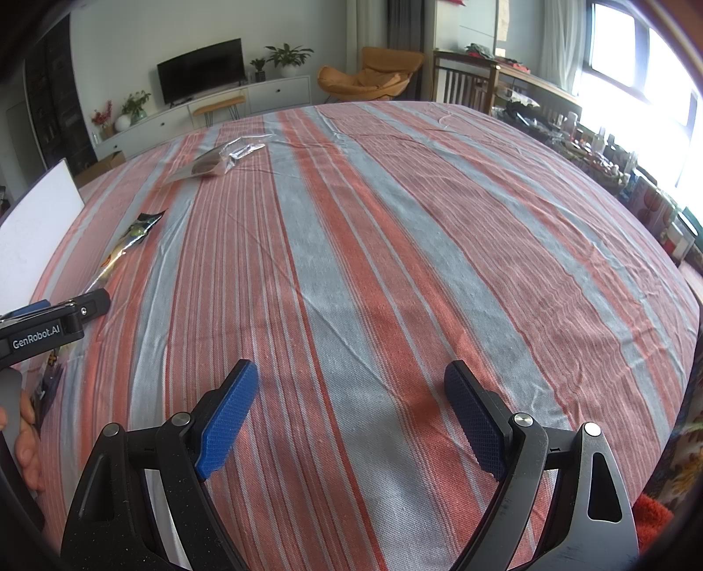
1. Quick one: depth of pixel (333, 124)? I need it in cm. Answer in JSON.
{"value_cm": 36.3}
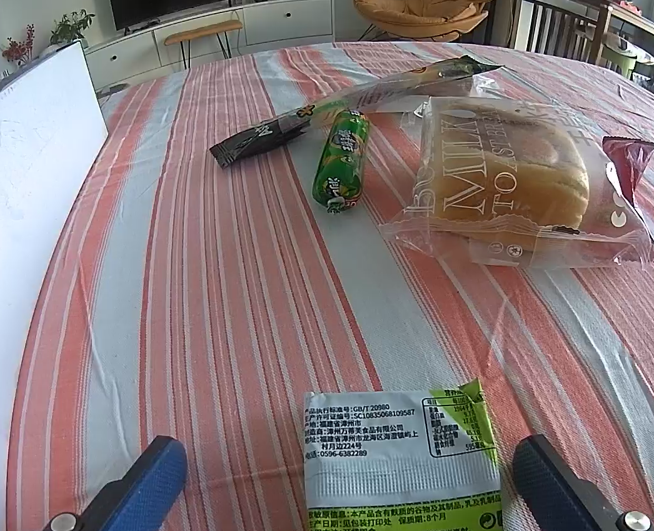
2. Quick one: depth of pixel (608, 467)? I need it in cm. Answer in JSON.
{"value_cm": 9.0}
